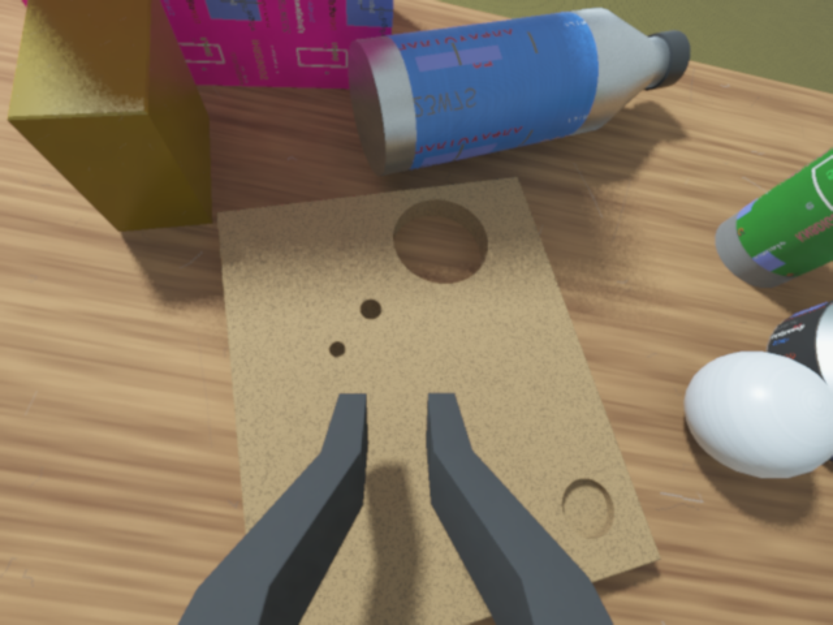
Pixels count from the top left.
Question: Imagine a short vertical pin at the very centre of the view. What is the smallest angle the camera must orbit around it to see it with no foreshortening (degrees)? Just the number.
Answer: 68

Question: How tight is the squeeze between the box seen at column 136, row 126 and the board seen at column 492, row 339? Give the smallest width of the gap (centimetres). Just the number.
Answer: 0.7

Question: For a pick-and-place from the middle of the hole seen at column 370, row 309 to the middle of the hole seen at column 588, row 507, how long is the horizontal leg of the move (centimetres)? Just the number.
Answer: 12.3

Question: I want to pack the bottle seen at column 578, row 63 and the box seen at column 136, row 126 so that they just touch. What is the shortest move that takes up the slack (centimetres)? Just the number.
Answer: 7.7

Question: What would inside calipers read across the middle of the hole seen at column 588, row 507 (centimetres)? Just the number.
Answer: 2.3

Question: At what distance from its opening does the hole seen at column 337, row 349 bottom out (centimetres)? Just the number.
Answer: 0.7

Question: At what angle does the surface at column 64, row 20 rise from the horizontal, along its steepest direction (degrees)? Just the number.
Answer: 0

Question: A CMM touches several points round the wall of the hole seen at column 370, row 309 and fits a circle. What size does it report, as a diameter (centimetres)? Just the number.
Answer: 1.0

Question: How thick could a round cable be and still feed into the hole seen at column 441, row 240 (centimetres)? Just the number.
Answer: 4.8

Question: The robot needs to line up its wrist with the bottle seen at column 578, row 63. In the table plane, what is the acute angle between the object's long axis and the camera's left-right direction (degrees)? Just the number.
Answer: 20

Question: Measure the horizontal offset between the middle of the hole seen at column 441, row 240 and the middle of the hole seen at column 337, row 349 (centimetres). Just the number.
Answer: 7.4

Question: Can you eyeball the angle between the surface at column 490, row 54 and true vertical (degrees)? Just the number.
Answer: 75

